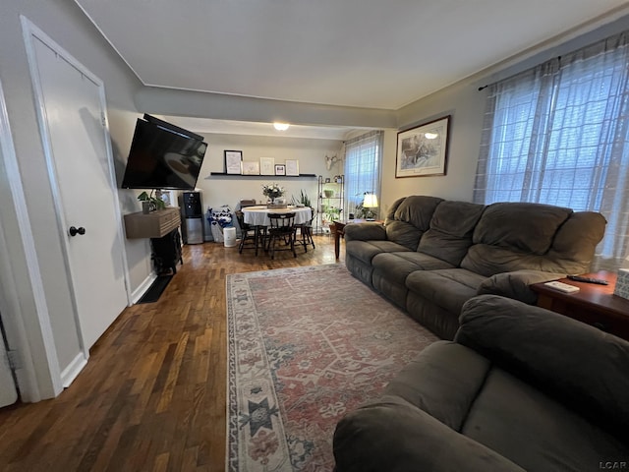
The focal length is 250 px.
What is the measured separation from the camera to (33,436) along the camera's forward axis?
1261mm

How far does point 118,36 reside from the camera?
2.07 metres

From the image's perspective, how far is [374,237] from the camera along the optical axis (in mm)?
3529

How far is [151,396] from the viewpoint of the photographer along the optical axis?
1.50 m

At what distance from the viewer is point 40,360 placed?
1.44 metres

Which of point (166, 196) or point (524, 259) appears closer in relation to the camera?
point (524, 259)

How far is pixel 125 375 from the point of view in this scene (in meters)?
1.68

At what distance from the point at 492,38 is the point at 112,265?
3874 millimetres

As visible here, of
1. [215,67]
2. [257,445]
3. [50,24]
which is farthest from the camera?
[215,67]

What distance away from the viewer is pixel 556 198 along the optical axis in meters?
2.14

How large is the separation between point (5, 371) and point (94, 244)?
0.94 meters

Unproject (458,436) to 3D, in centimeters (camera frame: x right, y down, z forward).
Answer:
(35, 48, 60)

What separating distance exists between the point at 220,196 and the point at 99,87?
370cm

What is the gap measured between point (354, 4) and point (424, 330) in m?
2.52

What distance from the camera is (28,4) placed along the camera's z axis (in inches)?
55.4

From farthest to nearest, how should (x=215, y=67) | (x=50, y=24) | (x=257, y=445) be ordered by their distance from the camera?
(x=215, y=67), (x=50, y=24), (x=257, y=445)

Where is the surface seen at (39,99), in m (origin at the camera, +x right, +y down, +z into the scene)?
(-1.61, -0.80, 1.47)

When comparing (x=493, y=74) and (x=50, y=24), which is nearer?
(x=50, y=24)

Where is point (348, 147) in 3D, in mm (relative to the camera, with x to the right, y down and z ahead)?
(806, -2115, 5957)

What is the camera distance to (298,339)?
2.06m

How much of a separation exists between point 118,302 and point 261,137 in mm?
4617

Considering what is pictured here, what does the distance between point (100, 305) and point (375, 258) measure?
261 centimetres

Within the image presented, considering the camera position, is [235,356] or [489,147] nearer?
[235,356]
